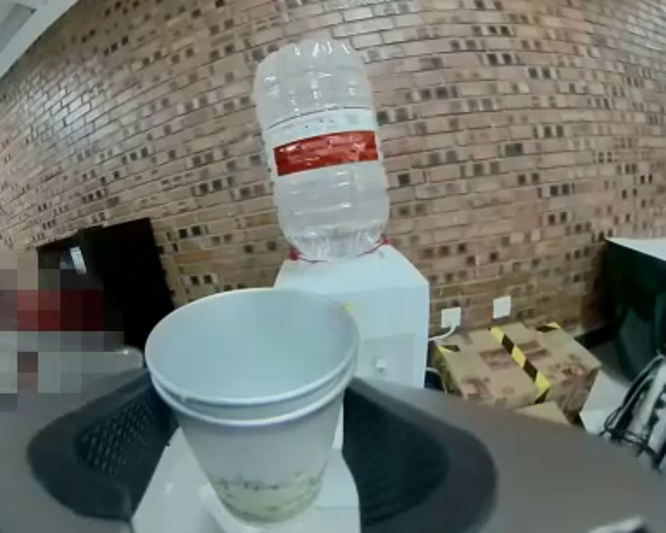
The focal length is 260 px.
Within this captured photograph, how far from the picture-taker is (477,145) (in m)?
0.911

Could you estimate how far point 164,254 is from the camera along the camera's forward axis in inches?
40.90

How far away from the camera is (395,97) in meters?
0.852

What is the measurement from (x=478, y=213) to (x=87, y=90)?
1.886 metres

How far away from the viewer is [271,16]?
72.2 cm

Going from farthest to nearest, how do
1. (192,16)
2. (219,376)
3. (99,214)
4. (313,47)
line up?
(99,214) → (192,16) → (313,47) → (219,376)

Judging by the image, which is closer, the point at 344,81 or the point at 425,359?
the point at 344,81

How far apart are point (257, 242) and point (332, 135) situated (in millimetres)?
696

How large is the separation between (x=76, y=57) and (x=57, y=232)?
1051mm

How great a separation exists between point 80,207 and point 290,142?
1.379 m

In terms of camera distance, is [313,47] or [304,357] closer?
[304,357]

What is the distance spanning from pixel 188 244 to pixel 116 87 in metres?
0.856

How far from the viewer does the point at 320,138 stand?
0.413 metres

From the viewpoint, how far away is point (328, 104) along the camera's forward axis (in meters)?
0.400

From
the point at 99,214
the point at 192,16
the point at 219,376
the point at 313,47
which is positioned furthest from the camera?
the point at 99,214

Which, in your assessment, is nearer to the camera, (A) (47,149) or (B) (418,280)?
(B) (418,280)

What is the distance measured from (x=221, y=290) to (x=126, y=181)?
2.309ft

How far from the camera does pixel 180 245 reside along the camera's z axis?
1026 millimetres

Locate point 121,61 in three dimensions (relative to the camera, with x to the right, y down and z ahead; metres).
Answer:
(-0.900, -0.961, 0.713)

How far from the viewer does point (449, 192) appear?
969 millimetres

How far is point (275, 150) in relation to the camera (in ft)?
1.471

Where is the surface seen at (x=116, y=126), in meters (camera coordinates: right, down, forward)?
(-0.964, -0.660, 0.821)

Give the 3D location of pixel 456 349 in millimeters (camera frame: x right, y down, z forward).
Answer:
(506, 330, 1052)
